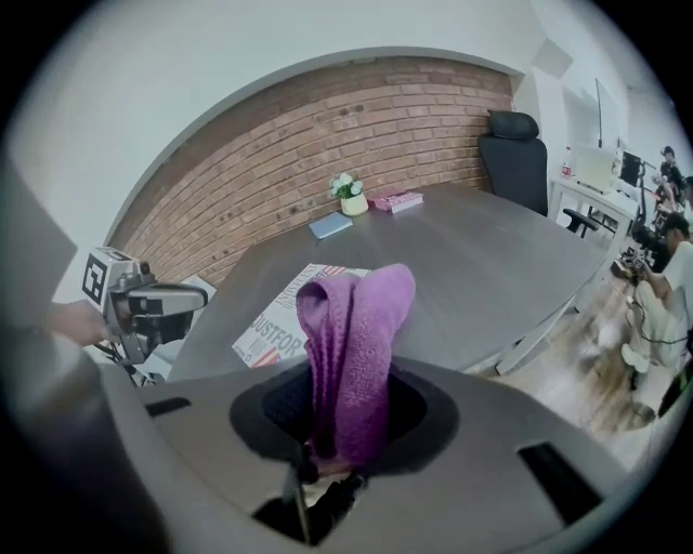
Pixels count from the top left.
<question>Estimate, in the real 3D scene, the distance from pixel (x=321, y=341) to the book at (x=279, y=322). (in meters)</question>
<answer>Straight line: 0.224 meters.</answer>
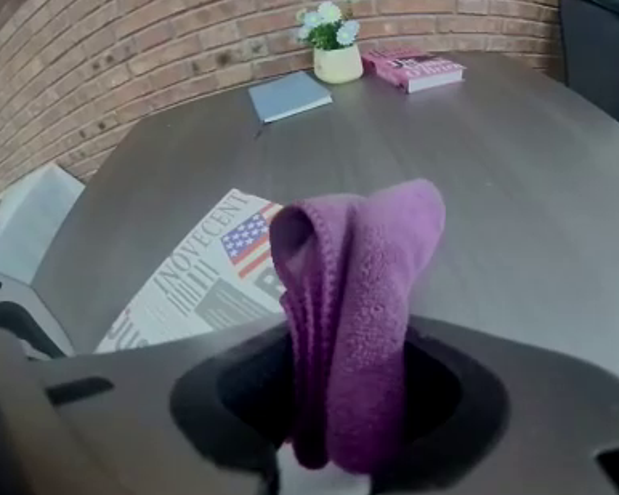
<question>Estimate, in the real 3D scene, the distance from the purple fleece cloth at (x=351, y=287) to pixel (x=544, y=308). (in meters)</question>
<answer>Straight line: 0.203 meters.</answer>
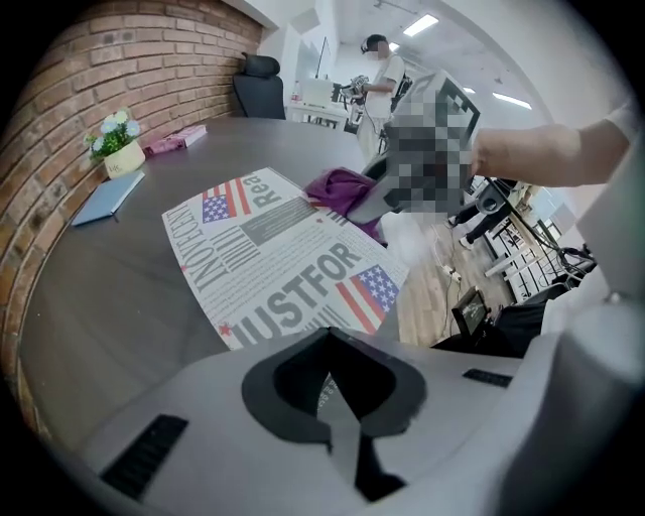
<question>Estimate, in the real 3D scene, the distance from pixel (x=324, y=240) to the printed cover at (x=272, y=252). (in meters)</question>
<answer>Straight line: 0.053 meters.</answer>
